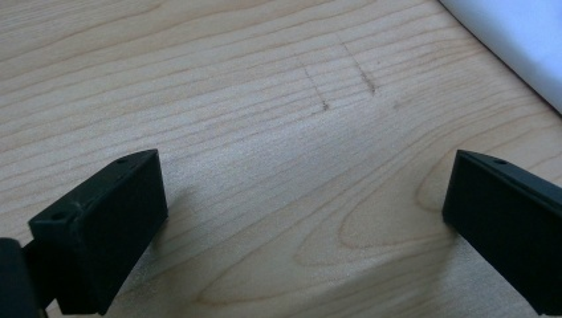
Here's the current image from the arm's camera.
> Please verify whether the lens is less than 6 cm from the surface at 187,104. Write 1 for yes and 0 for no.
0
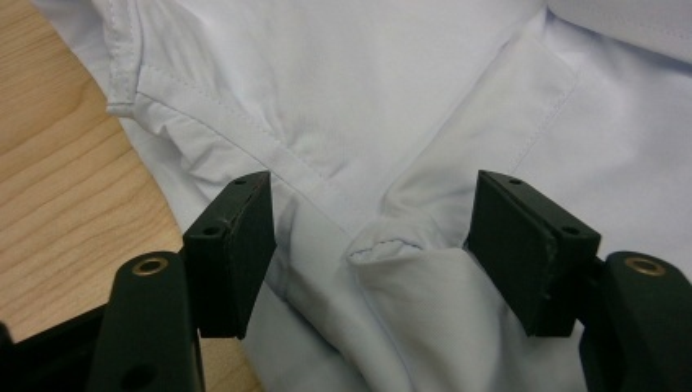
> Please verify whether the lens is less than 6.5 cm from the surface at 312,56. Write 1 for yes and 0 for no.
0
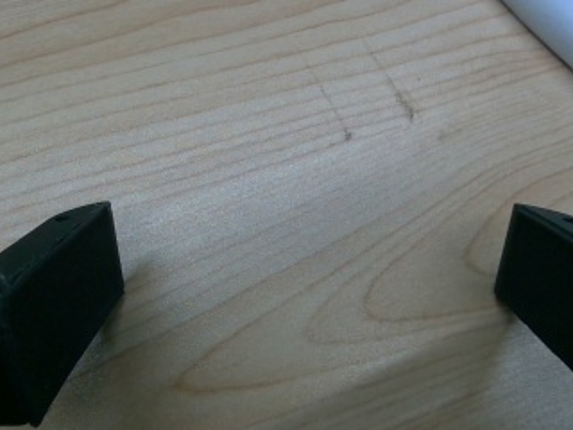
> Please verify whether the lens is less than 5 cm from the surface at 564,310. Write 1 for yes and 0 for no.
0
